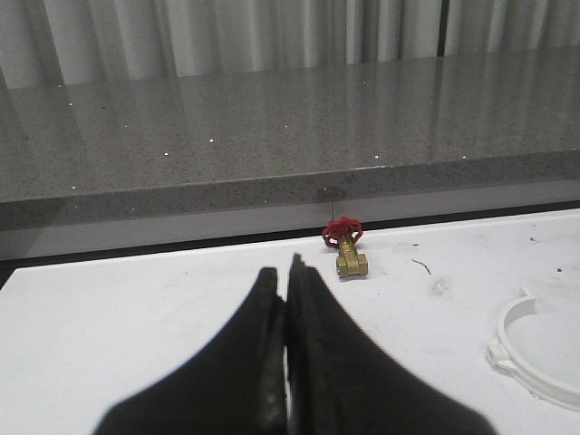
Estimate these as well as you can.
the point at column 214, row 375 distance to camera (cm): 6.9
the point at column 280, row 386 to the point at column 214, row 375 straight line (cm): 1.1
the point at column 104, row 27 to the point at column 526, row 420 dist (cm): 110.8
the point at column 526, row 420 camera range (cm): 35.4
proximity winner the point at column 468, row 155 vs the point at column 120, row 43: point at column 468, row 155
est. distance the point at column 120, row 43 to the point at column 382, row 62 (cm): 64.7
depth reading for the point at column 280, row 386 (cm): 7.2
